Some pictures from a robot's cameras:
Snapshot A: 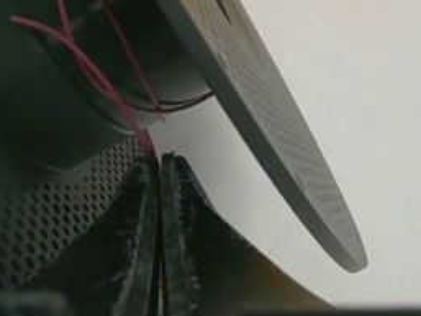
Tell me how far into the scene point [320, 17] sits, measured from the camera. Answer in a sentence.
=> In camera coordinates, point [320, 17] has a depth of 38.1cm.
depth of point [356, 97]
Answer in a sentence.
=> The scene depth at point [356, 97] is 36.8cm.
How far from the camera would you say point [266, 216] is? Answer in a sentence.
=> The depth of point [266, 216] is 31.7cm.
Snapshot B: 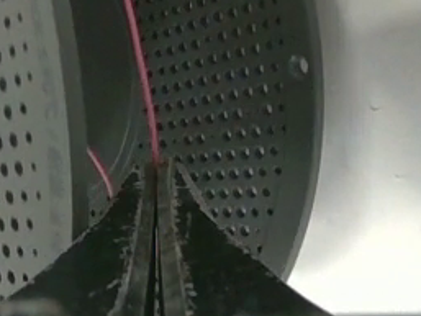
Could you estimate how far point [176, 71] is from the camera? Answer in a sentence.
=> From where the picture was taken, point [176, 71] is about 18.6cm away.
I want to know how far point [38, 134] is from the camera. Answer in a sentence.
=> From the viewpoint of this photo, point [38, 134] is 11.4cm away.
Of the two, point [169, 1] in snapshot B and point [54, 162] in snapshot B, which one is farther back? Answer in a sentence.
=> As for point [169, 1] in snapshot B and point [54, 162] in snapshot B, the farther away is point [169, 1] in snapshot B.
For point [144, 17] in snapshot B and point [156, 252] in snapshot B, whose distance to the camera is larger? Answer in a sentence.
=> Of point [144, 17] in snapshot B and point [156, 252] in snapshot B, the one with the larger depth is point [144, 17] in snapshot B.
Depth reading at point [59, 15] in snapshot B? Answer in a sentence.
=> In camera coordinates, point [59, 15] in snapshot B has a depth of 10.6cm.
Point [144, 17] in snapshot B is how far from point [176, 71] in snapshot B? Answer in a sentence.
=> As the crow flies, point [176, 71] in snapshot B to point [144, 17] in snapshot B is 1.7cm.
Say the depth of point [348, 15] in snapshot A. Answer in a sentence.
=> Along the camera's viewing axis, point [348, 15] in snapshot A is 39.2cm out.
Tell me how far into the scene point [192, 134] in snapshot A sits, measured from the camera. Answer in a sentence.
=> The scene depth at point [192, 134] in snapshot A is 31.6cm.
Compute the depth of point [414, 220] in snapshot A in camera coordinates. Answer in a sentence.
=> Looking through the camera, point [414, 220] in snapshot A is about 35.2cm away.
